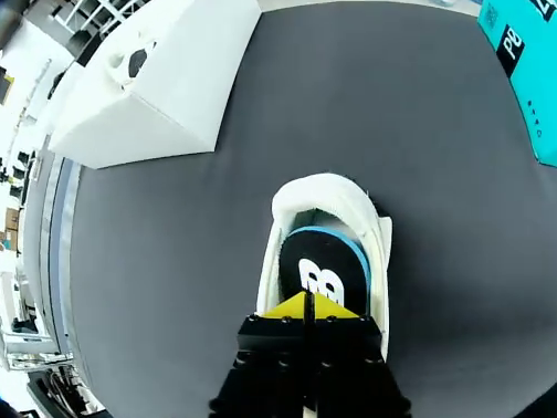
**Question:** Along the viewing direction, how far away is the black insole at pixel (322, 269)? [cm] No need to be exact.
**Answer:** 13

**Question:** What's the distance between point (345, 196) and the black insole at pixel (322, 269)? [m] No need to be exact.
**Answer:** 0.04

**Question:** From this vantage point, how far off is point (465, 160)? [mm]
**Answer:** 172

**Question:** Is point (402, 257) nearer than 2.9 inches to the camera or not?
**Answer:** No

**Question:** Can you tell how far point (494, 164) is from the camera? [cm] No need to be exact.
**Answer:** 16

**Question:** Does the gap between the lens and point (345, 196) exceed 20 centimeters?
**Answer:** No

